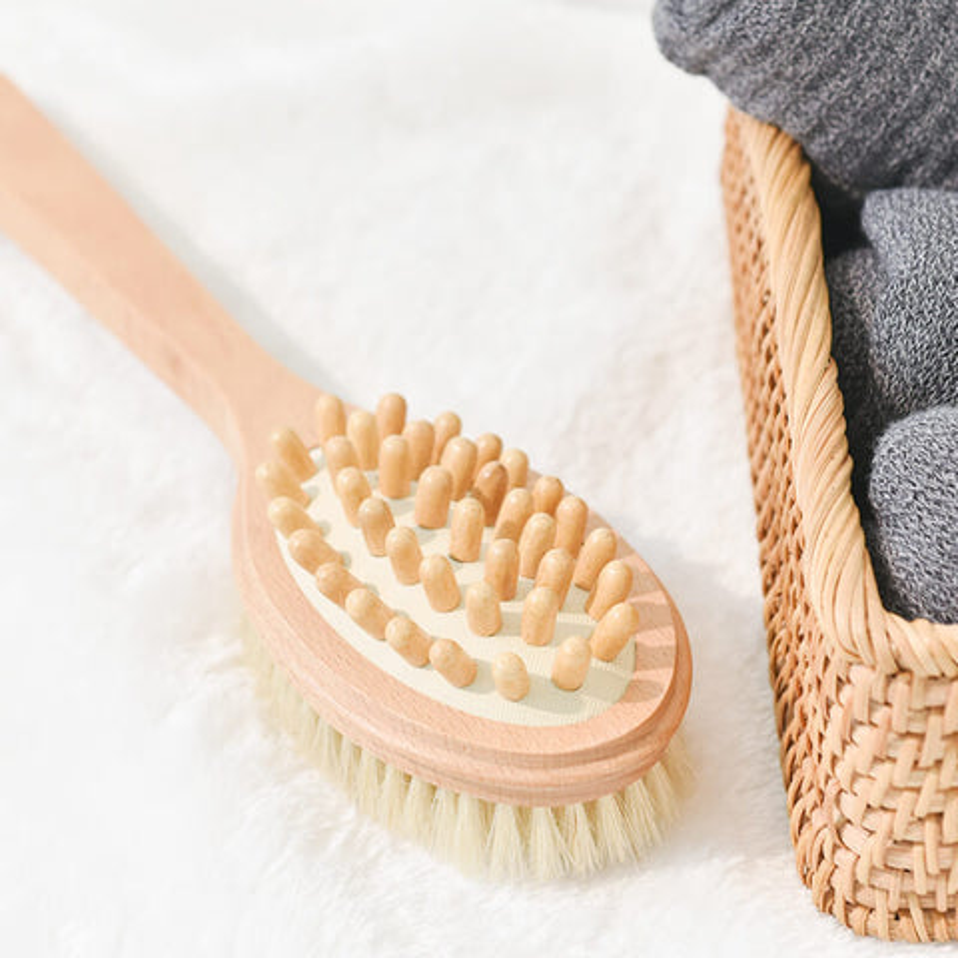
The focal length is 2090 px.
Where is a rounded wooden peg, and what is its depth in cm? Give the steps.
Pixel: (593, 557)
Edge pixels: (579, 587), (609, 529)
Size in pixels = sqrt((609 - 579)^2 + (587 - 529)^2) = 65 px
Real size: about 1.4 cm
Distance = focal length * real size / size in pixels = 2090 * 1.4 / 65 = 45.0 cm
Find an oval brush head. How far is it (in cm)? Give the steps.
Pixel: (479, 645)
Edge pixels: (316, 406), (627, 857)
Size in pixels = sqrt((627 - 316)^2 + (857 - 406)^2) = 548 px
Real size: about 11.2 cm
Distance = focal length * real size / size in pixels = 2090 * 11.2 / 548 = 42.7 cm
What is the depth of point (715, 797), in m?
0.443
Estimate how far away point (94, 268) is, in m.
0.525
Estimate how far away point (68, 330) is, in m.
0.541
